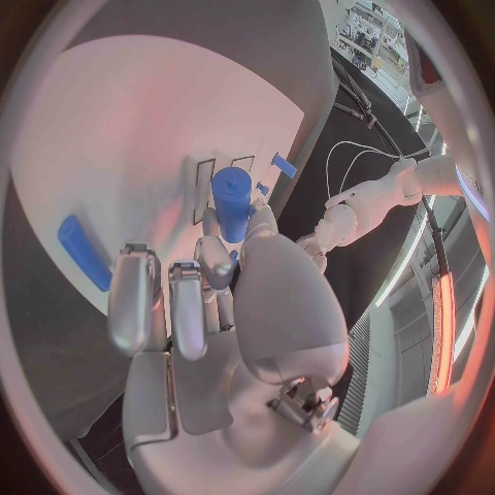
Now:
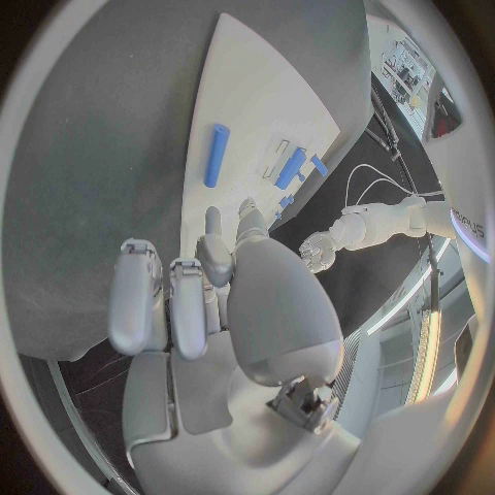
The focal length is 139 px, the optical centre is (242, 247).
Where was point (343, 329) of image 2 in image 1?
[351, 317]
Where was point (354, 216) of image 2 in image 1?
[340, 207]
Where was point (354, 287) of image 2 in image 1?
[353, 273]
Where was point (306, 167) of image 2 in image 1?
[269, 174]
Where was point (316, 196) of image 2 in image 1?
[295, 194]
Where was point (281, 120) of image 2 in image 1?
[187, 134]
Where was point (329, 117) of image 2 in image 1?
[283, 98]
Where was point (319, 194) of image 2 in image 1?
[297, 190]
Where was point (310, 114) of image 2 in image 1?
[248, 103]
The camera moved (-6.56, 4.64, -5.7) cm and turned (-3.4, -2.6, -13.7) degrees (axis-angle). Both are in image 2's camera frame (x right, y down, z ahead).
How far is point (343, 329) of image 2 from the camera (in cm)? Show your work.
In image 1: (351, 317)
Lens distortion: too large to triangulate
Depth by eye ~ 90.7 cm
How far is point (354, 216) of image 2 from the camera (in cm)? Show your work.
In image 1: (340, 207)
Lens distortion: too large to triangulate
Depth by eye ~ 32.9 cm
